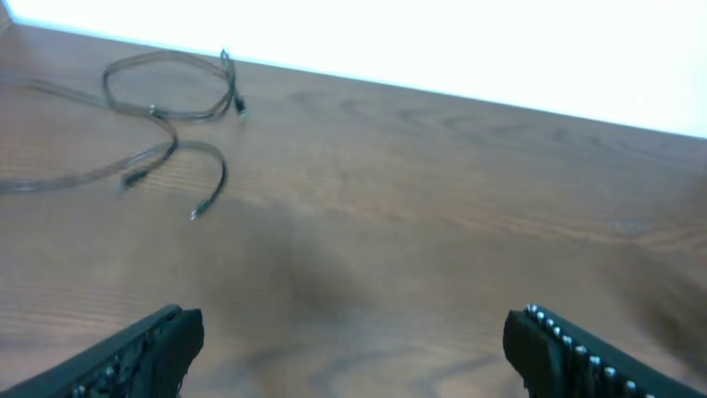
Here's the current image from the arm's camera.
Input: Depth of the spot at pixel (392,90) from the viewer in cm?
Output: From the look of it, the spot at pixel (392,90) is 72.2 centimetres from the camera.
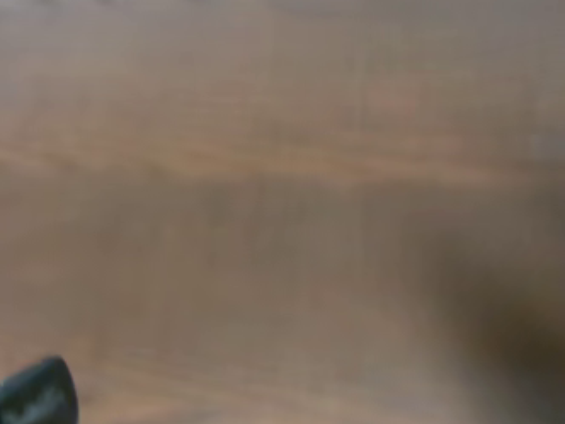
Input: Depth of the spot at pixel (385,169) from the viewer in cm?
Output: From the look of it, the spot at pixel (385,169) is 41.9 centimetres from the camera.
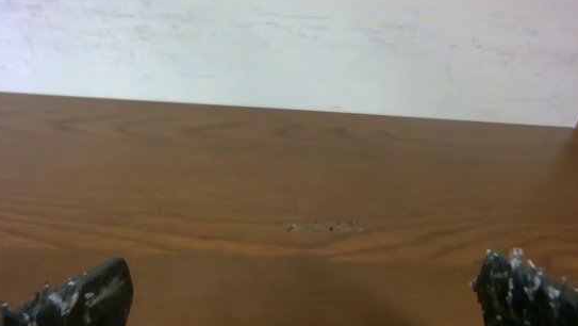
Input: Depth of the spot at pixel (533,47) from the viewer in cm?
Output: From the look of it, the spot at pixel (533,47) is 56.4 centimetres from the camera.
